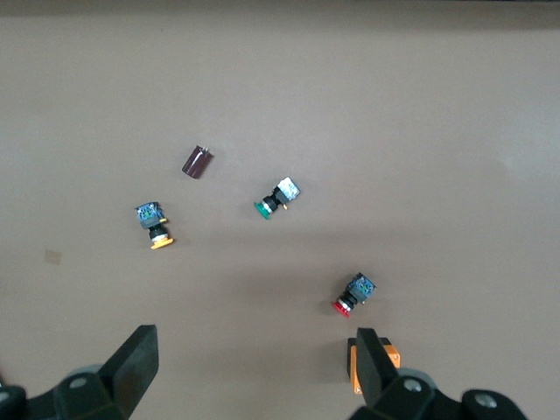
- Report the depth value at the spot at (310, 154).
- About 59.9cm.
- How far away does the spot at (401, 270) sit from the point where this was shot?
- About 61.9cm.
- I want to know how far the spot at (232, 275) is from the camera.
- About 61.8cm.
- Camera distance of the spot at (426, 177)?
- About 60.4cm.
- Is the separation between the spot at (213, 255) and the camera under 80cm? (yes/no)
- Yes.
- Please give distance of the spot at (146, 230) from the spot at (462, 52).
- About 64.0cm.
